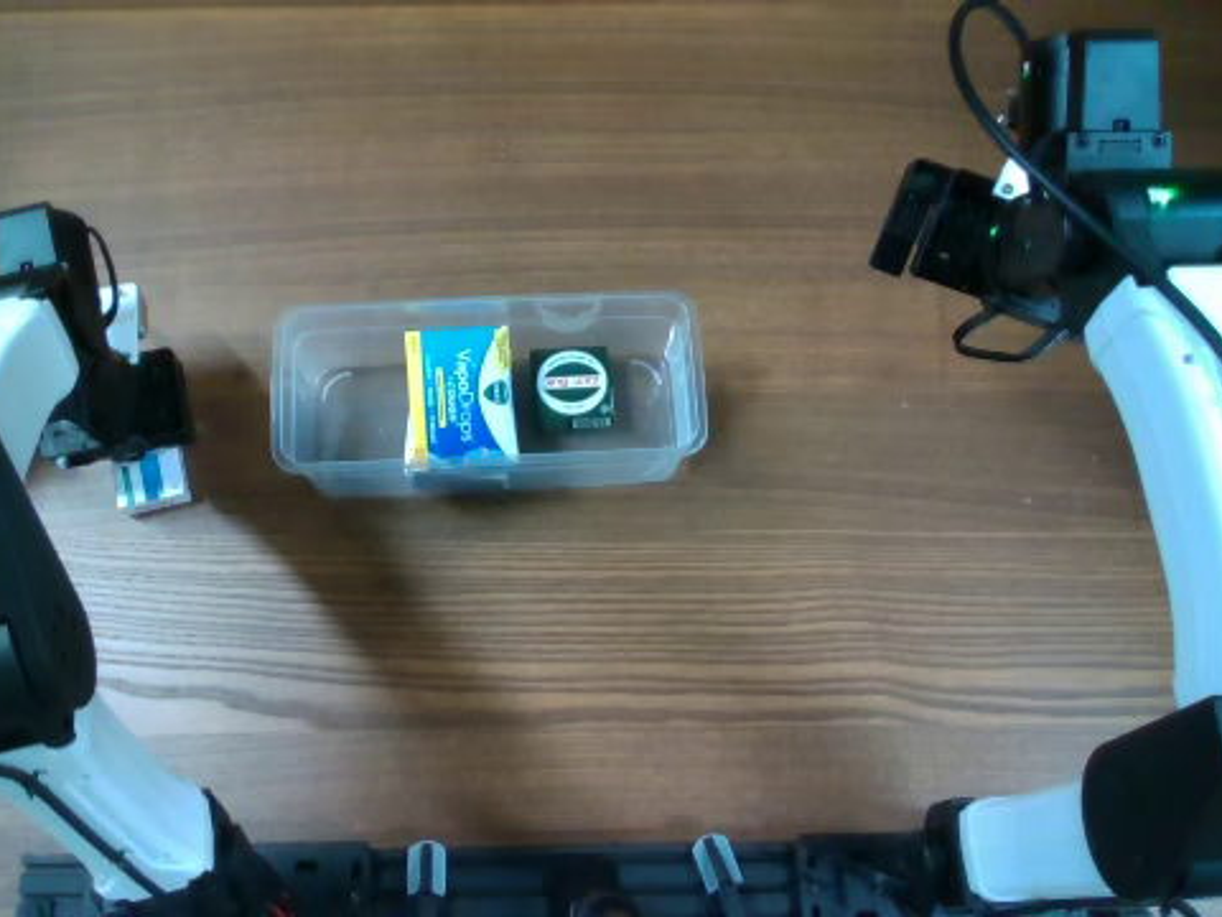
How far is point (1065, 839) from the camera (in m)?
0.565
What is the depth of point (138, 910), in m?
0.665
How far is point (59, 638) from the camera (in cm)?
49.2
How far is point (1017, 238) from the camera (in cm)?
59.9
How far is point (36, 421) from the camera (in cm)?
59.6
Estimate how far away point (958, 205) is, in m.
0.674
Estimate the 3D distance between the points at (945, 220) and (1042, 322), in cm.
8.4
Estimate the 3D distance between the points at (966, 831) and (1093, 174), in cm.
38.1
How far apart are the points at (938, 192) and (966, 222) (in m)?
0.030
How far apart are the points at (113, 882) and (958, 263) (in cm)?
59.3
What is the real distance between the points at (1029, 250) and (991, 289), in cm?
12.8
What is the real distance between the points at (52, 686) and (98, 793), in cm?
11.1
